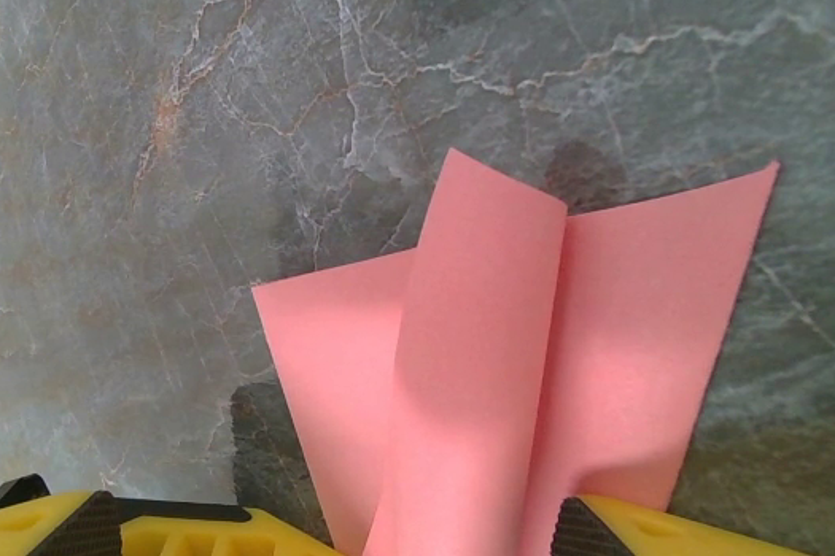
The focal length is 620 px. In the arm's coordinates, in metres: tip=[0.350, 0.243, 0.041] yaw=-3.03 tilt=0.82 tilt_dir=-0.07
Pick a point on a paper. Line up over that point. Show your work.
Paper: at (409, 355)
Spot straight below the gripper: (388, 488)
Gap right in the image ≈ 0.004 m
Gap up in the image ≈ 0.026 m
Image right, in the arm's axes = (cos(yaw), sin(yaw)) = (cos(-3.03), sin(-3.03)) = (-0.994, -0.111)
Image up, in the arm's axes = (-sin(yaw), cos(yaw)) = (0.111, -0.994)
Move = gap right × image right + gap up × image up = 0.004 × (-0.994, -0.111) + 0.026 × (0.111, -0.994) = (-0.001, -0.026) m
New position = tip + move = (0.350, 0.243) + (-0.001, -0.026) = (0.349, 0.217) m
Length of the move = √((-0.001)² + (-0.026)²) = 0.026 m
Already lined up (within 0.02 m)? 0.026 ≥ 0.02, so no
